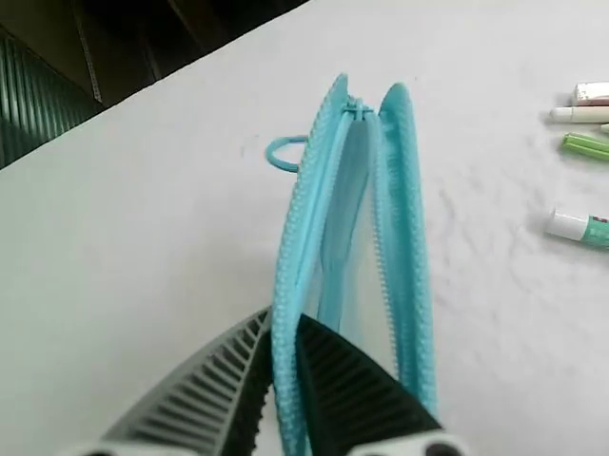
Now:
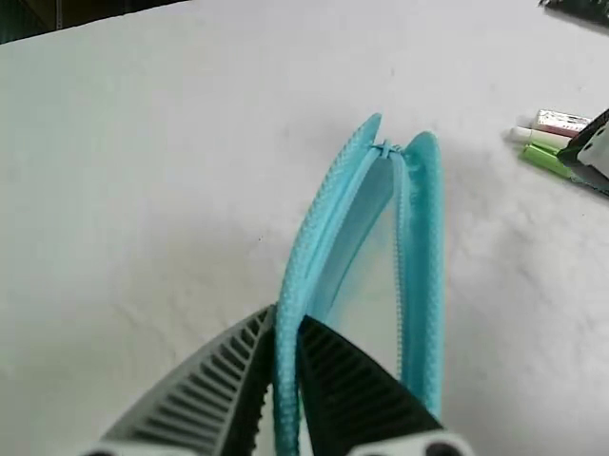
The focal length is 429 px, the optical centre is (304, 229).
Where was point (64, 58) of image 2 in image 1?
[110, 132]
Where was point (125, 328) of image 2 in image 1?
hidden
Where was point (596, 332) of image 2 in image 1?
out of view
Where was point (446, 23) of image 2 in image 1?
[461, 14]
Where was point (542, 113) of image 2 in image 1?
[581, 87]
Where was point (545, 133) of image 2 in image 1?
[588, 108]
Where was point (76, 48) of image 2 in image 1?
[119, 121]
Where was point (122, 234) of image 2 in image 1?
[193, 287]
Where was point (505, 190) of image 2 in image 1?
[555, 176]
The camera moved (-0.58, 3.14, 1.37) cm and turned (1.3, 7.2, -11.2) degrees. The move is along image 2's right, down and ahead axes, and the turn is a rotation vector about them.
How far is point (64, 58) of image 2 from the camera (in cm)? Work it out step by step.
Same point in image 1: (110, 132)
Lens distortion: small
With the camera's turn undone = (110, 132) rotated by (-1.3, -7.2, 11.2) degrees = (66, 93)
Shift in y = 93 - 58 = 35 px
Pixels from centre = 93 - 229 = -136 px
Depth = (focal length * move down - pixels from centre * move ahead) / shift = (429 * 3.14 - (-136) * 1.37) / 35 = (1347.06 - (-186.32)) / 35 = 1533.38 / 35 = 43.8 cm
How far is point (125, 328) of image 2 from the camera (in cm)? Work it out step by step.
Same point in image 1: hidden, so can't triangulate
Depth ~ 32.6 cm
